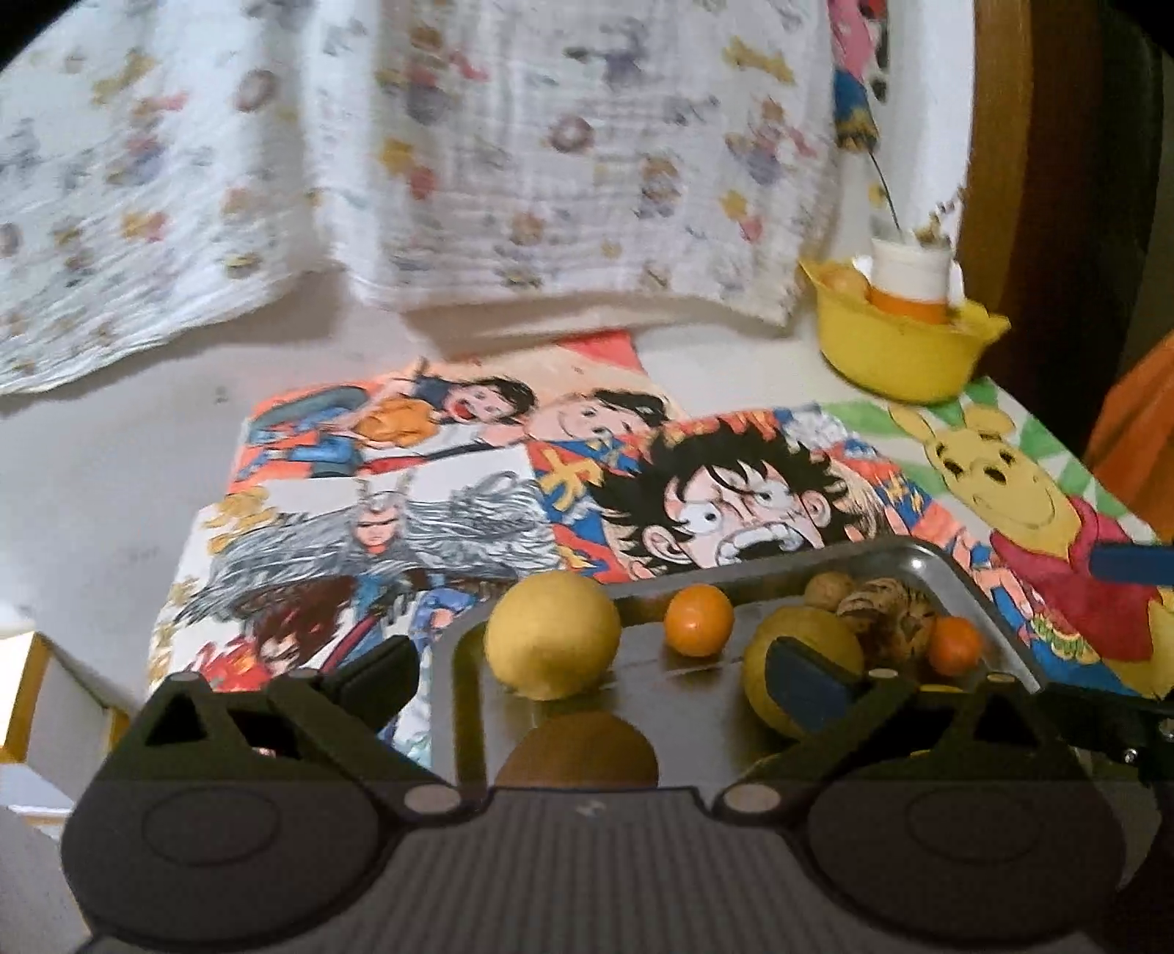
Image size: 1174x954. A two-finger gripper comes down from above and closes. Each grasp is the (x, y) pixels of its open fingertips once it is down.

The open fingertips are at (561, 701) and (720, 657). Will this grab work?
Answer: No

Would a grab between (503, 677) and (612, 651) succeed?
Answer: No

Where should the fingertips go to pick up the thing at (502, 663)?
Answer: [[467, 660], [643, 644]]

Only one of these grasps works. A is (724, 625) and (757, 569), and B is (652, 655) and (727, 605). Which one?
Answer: B

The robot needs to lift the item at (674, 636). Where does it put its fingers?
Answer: [[643, 622], [748, 643]]

